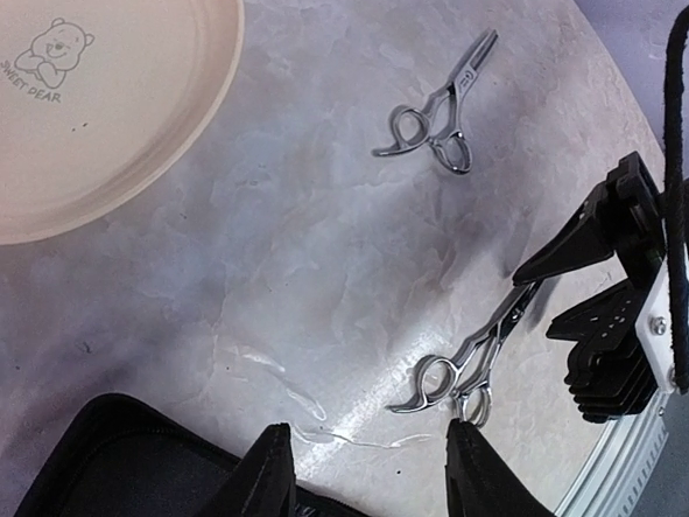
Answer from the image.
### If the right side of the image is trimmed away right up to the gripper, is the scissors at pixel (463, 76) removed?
yes

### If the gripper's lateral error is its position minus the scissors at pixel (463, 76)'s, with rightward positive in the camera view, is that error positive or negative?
negative

